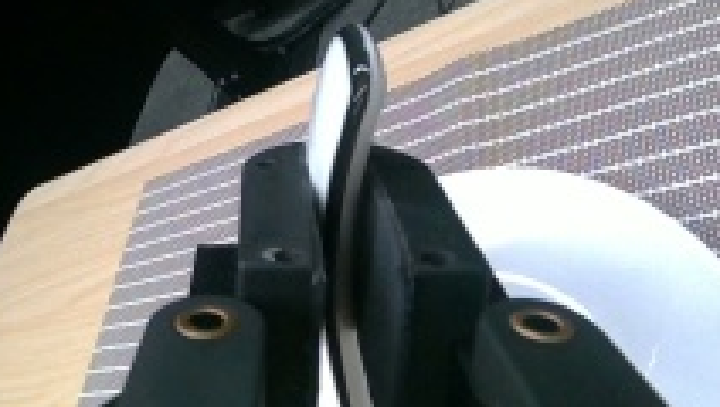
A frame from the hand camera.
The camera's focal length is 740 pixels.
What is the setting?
A light wooden table with a striped woven placemat on it.
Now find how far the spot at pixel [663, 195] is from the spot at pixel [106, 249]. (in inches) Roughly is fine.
around 13 inches
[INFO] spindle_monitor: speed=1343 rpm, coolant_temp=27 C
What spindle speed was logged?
1343 rpm
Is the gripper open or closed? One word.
Closed
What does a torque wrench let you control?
How tightly a fastener is turned
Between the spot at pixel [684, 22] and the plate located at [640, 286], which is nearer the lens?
the plate located at [640, 286]
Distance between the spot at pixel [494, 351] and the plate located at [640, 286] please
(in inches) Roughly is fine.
around 7 inches
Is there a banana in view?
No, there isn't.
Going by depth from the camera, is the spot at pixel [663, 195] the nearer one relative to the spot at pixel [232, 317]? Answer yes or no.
no
